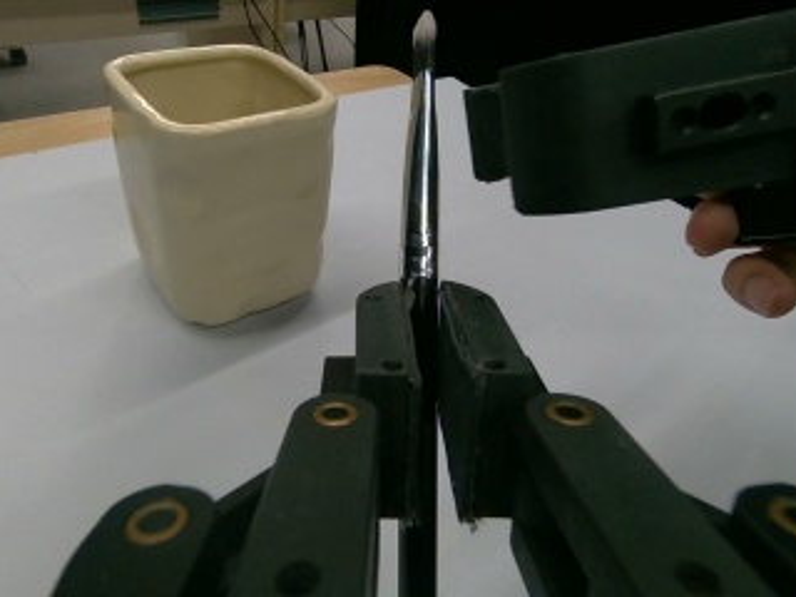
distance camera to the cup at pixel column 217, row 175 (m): 0.208
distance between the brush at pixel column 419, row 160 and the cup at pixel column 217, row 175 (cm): 13.5
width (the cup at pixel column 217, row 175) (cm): 9.5
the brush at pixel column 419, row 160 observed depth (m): 0.092
